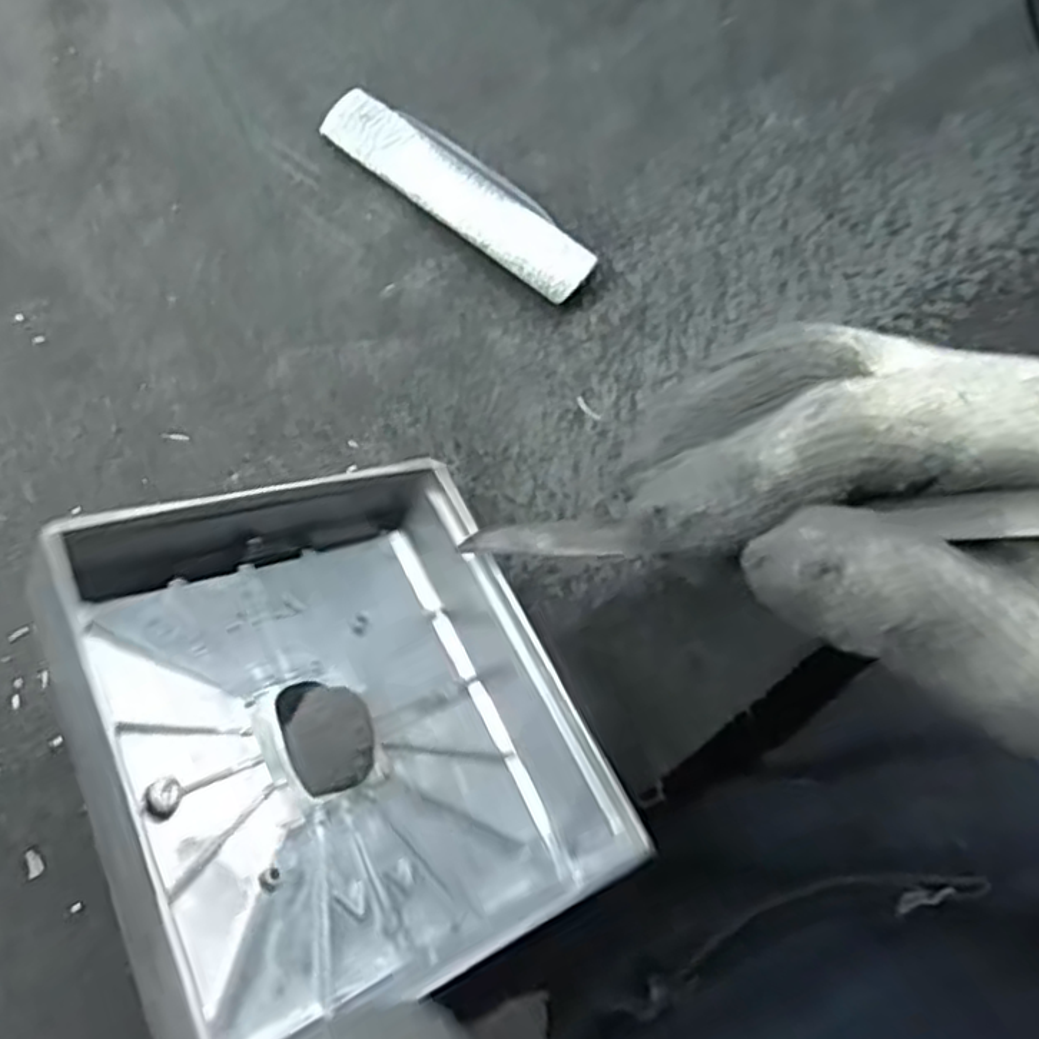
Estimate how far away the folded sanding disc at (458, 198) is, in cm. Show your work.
Endpoints: (336, 102), (585, 283)
True span ≈ 11.8 cm
Span in the image = √((585 - 336)² + (283 - 102)²) = 308 px
Focal length ≈ 910 px
Depth = focal length × true span / span in the image = 910 × 11.8 / 308 = 34.9 cm
